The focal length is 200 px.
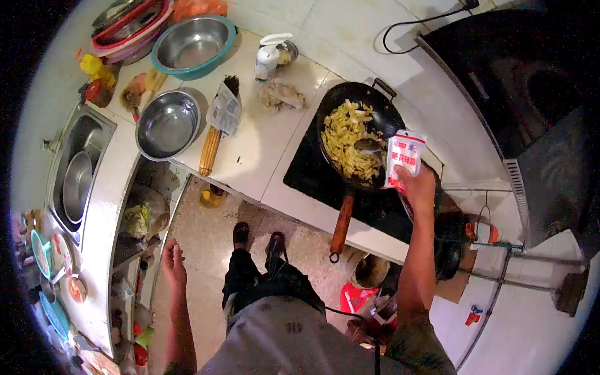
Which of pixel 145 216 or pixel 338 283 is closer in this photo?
pixel 145 216

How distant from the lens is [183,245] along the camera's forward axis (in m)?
1.222

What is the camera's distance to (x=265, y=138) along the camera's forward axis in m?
0.631

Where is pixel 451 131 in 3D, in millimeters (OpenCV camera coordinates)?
(692, -271, 689)

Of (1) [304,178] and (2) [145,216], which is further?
(2) [145,216]

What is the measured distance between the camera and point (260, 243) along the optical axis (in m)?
1.375

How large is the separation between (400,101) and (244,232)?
1247 mm

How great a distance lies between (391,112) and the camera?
0.614 meters

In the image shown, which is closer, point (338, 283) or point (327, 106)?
point (327, 106)

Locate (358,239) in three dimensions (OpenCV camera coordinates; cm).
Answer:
(21.8, 19.3, 70.0)

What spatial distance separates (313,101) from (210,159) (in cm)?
40.2

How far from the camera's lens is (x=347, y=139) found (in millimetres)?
618

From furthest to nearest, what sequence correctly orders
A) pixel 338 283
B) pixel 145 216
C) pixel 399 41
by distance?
pixel 338 283 > pixel 145 216 > pixel 399 41

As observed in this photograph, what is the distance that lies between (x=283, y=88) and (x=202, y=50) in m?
0.379

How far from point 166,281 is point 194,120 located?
18.88 inches

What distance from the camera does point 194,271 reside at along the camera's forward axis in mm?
1266

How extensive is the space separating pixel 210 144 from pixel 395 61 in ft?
2.168

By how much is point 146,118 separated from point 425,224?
833 mm

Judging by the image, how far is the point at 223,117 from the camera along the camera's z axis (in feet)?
1.689

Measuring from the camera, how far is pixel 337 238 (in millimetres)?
460

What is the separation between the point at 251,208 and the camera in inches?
53.41

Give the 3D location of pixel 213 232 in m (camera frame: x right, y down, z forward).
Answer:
(-0.598, 0.301, 1.251)

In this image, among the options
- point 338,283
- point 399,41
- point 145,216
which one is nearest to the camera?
point 399,41
